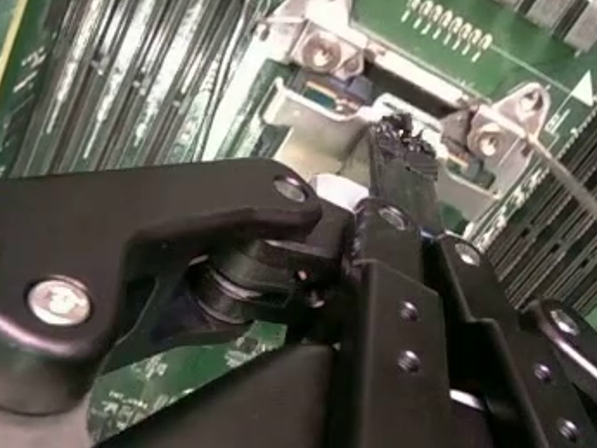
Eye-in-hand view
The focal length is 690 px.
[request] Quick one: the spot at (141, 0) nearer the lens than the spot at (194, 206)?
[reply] No
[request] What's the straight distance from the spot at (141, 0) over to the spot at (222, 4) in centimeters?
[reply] 1.8 cm
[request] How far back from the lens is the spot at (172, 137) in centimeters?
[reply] 17.1 cm
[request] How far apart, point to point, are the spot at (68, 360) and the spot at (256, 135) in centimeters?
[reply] 10.9 cm
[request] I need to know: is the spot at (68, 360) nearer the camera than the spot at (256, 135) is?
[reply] Yes
